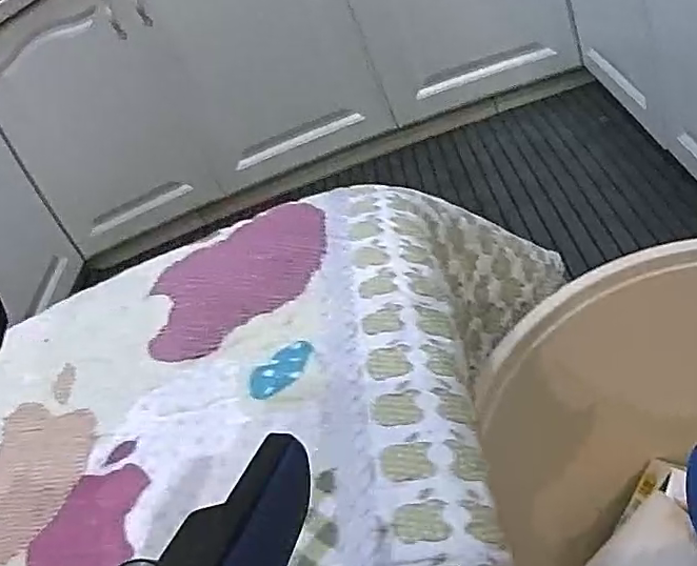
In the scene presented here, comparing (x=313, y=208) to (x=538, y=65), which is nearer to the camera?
(x=313, y=208)

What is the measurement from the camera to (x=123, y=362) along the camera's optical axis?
0.36m

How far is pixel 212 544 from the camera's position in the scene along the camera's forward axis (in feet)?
0.29

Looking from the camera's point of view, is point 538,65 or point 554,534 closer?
point 554,534

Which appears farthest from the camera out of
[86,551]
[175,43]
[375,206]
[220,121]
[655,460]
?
[220,121]

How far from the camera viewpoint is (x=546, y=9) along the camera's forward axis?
131.8 cm

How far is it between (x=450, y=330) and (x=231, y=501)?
0.652 ft

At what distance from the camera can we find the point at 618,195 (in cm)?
107.2

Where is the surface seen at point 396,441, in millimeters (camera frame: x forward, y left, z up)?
(238, -17, -59)

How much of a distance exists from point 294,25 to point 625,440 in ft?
3.91

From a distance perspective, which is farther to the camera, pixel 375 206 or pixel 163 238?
pixel 163 238

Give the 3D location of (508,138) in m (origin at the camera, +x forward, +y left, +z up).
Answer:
(1.373, -0.344, 0.320)

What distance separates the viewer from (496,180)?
49.99 inches

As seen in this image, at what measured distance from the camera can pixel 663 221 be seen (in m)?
0.97

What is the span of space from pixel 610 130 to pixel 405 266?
3.555 feet

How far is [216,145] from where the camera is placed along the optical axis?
1515 millimetres

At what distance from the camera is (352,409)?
0.848 ft

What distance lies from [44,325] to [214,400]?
21.6 cm

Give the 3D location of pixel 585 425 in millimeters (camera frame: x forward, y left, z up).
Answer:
(385, -148, -92)

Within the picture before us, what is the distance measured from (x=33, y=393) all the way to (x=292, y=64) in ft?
3.80

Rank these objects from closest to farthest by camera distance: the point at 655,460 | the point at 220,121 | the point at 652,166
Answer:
1. the point at 655,460
2. the point at 652,166
3. the point at 220,121

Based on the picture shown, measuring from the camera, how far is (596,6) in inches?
44.33

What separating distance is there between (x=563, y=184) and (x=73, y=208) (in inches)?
47.63
